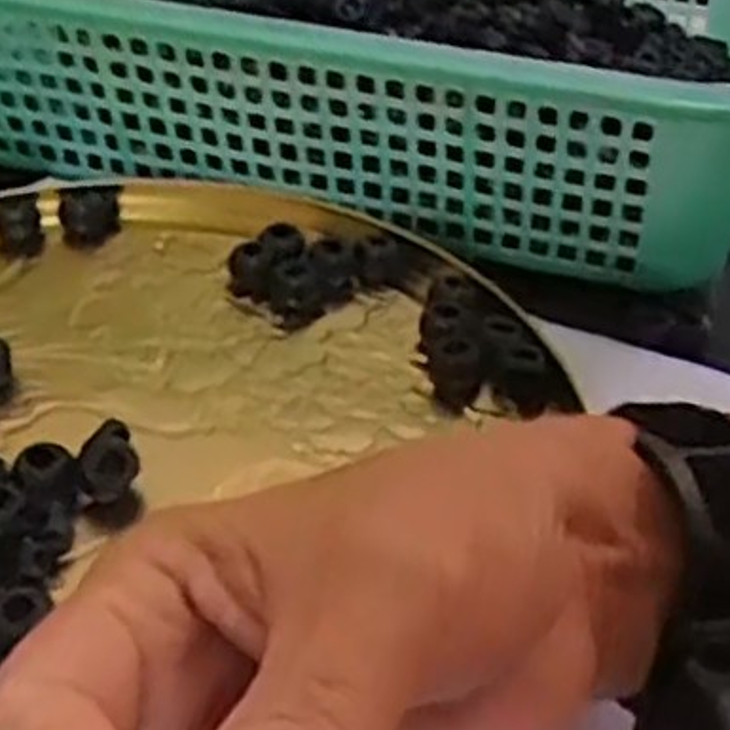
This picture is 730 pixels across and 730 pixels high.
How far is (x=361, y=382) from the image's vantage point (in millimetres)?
396

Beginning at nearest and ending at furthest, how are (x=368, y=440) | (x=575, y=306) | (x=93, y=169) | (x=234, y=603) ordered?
(x=234, y=603), (x=368, y=440), (x=575, y=306), (x=93, y=169)

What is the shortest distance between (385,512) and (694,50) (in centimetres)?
46.7

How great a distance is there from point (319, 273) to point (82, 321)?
0.273ft

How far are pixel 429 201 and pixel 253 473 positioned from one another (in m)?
0.137

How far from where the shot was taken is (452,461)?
209 mm

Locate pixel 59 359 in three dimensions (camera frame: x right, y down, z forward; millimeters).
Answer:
(-101, -2, 406)

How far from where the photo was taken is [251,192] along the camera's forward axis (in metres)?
0.469

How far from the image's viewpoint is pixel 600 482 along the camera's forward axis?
24.1 centimetres

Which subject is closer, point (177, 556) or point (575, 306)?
point (177, 556)

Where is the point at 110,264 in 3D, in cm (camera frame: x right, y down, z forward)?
(-9.4, -3.7, 44.9)

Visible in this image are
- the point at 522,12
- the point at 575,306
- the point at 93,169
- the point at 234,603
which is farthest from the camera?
the point at 522,12

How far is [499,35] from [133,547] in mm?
410

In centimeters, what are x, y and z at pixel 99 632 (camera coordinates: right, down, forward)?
(-4.1, 4.1, 19.2)

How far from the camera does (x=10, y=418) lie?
0.382 m

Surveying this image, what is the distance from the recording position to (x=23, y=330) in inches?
16.46

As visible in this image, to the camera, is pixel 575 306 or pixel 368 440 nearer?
pixel 368 440

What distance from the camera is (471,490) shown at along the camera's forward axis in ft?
0.681

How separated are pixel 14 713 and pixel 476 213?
0.985 feet

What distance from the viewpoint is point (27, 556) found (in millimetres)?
325

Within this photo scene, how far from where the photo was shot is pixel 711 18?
0.672 m

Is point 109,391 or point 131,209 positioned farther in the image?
point 131,209

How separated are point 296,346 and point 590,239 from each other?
0.375ft
